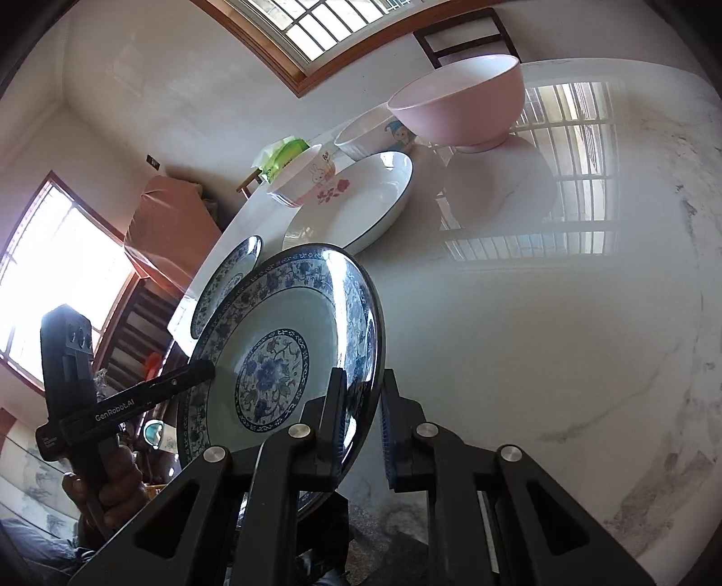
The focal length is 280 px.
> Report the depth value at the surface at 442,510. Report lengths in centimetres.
I'd say 4.8 centimetres.
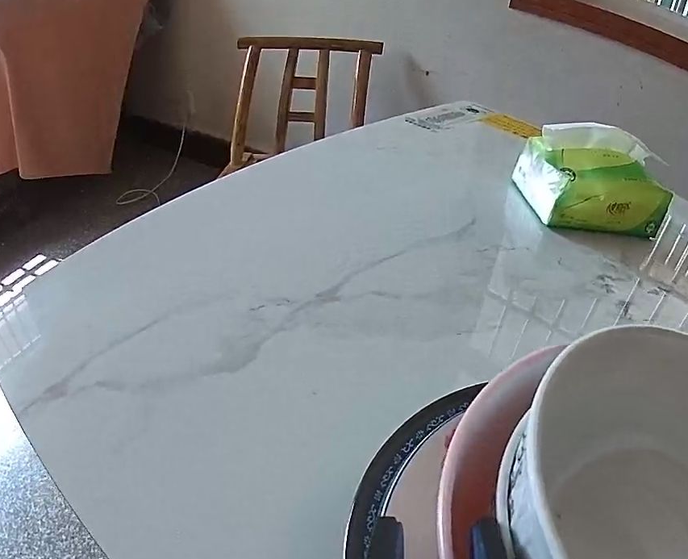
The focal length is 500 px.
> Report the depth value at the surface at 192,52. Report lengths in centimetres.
I'd say 183.3 centimetres.
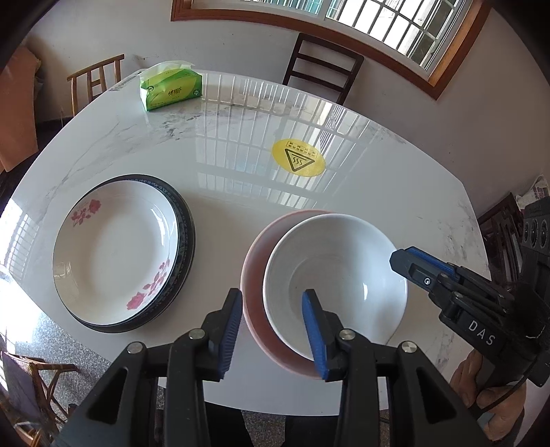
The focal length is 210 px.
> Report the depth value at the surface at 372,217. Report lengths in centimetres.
I'd say 31.9 centimetres.
